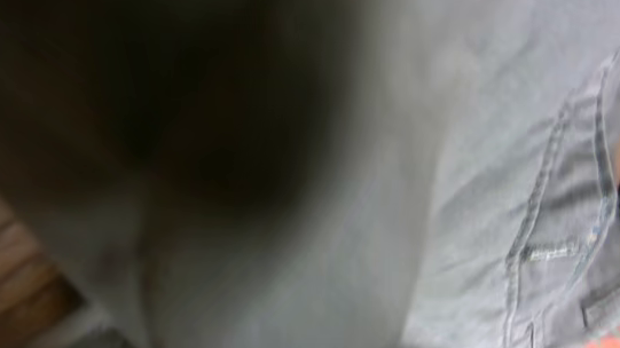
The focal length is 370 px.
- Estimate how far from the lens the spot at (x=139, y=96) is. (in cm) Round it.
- Roughly 6 cm.
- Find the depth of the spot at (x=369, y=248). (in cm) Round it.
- Roughly 12 cm.
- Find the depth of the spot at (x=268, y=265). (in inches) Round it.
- Roughly 4 in.
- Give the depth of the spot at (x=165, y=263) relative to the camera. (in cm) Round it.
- Roughly 7 cm.
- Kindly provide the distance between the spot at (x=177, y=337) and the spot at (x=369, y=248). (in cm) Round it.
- Roughly 6 cm.
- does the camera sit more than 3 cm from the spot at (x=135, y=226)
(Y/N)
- Y.
